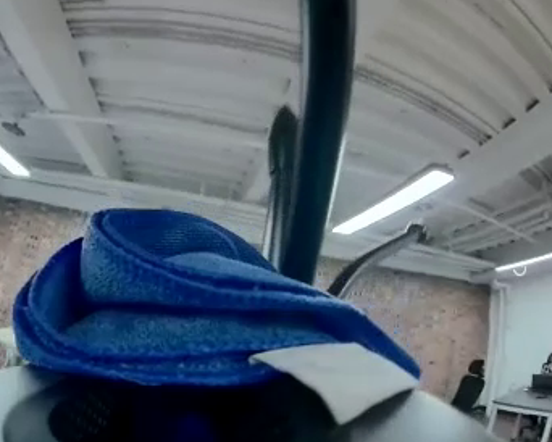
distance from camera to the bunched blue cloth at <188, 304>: 2.8 inches
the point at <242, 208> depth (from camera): 93.0 inches
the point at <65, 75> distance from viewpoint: 36.9 inches
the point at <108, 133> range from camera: 68.2 inches
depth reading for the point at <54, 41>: 29.5 inches
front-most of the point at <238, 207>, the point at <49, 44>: the point at <49, 44>
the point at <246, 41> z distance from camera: 45.9 inches
